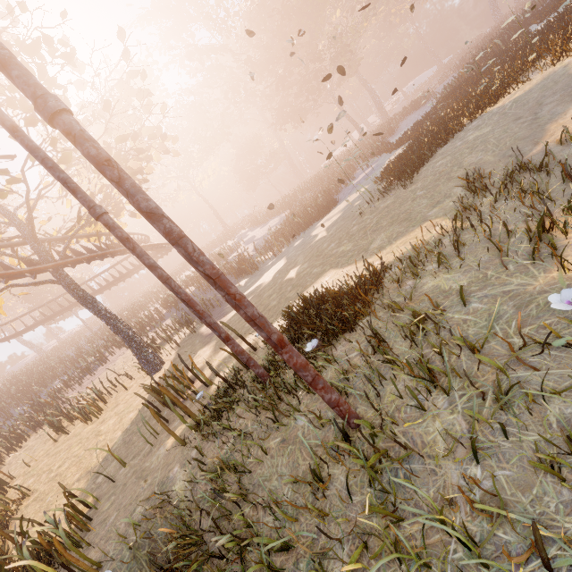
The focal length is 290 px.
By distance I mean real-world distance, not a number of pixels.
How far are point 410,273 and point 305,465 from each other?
324 centimetres

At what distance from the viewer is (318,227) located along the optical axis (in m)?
16.0

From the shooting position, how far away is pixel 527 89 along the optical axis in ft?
26.4

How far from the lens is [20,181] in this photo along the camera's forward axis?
1067cm

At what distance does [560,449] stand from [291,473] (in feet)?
7.57

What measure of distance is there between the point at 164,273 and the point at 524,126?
28.2 feet

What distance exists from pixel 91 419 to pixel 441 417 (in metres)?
15.5

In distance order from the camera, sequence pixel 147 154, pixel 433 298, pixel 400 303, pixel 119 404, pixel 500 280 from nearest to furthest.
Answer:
pixel 500 280, pixel 433 298, pixel 400 303, pixel 119 404, pixel 147 154

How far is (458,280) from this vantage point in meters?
3.76

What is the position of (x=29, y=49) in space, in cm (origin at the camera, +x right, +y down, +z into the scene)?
(-775, -713, 862)

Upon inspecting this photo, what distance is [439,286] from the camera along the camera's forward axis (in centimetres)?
389

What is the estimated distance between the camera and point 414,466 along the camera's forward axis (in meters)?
2.26

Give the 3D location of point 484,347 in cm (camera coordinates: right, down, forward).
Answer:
(185, 57, 266)

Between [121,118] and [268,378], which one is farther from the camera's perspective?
[121,118]

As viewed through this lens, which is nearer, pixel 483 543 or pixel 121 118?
pixel 483 543

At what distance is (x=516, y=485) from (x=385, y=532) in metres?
0.87

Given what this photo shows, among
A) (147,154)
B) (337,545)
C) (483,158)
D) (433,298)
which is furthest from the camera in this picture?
(147,154)

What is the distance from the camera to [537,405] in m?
2.00

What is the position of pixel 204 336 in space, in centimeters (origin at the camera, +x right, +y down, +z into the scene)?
(-392, 242, 1373)

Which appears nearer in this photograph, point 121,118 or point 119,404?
point 119,404

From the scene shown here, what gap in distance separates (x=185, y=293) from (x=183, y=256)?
6.78ft

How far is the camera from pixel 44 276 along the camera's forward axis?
39188 millimetres

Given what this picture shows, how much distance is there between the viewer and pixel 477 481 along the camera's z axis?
72.7 inches
